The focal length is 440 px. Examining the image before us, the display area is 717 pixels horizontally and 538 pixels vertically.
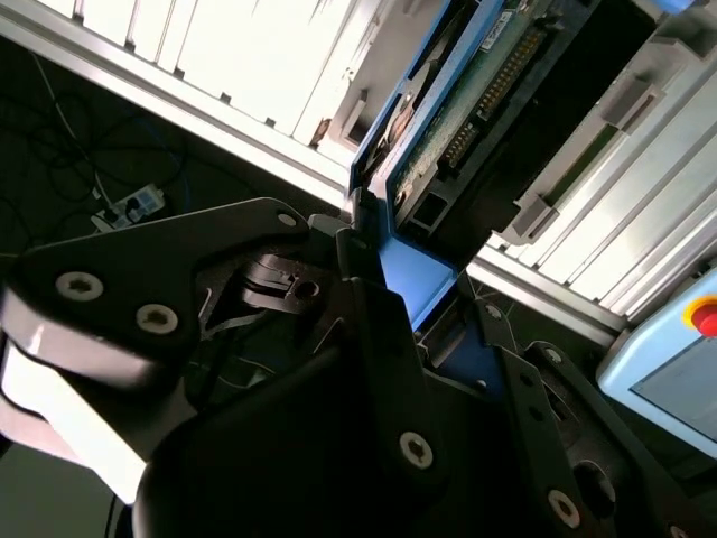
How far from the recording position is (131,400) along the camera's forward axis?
0.222 ft

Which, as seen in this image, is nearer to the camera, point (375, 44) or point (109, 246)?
point (109, 246)

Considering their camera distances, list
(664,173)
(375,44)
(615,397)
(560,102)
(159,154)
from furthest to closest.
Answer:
(159,154) → (615,397) → (664,173) → (375,44) → (560,102)

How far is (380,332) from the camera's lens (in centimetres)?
8.7

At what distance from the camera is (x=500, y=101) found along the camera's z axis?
0.115m

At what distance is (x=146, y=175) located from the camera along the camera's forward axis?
125.5 centimetres

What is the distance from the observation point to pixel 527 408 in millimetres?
90

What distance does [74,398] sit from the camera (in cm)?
6.5

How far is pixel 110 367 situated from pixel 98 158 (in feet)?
4.555

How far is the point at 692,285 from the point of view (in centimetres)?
40.2

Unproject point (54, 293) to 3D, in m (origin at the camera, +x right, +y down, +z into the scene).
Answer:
(-0.045, 0.004, 0.065)

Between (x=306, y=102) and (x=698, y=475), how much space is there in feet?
7.661

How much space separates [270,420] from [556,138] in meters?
0.098

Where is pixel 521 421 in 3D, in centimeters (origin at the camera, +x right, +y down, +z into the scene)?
(3.2, 3.0, 8.5)

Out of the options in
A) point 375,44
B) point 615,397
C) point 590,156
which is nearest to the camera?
point 375,44

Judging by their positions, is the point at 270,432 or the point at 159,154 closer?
the point at 270,432

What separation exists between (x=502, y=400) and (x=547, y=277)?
37.8cm

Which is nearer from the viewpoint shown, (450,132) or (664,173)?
(450,132)

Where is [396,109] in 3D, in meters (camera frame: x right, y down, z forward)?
(0.018, -0.073, 0.205)

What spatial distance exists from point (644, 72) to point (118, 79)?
0.403 m

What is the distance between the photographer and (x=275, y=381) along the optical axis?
7.5cm

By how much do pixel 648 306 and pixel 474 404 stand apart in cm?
44.4

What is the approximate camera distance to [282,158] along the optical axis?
1.254 ft
